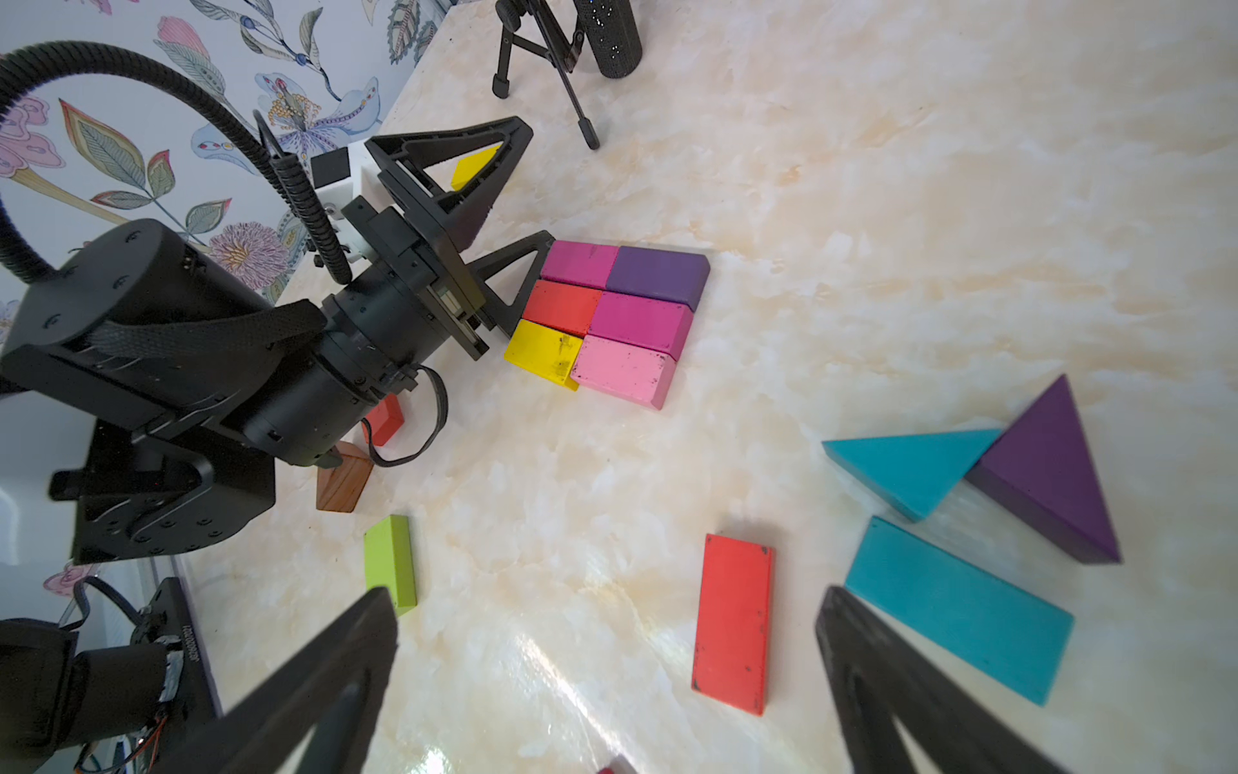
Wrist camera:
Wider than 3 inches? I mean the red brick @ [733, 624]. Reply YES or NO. NO
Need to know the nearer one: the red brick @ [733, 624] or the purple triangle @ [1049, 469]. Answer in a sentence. The purple triangle sits closer.
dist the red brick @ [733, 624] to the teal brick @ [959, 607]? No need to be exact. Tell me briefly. Around 3 inches.
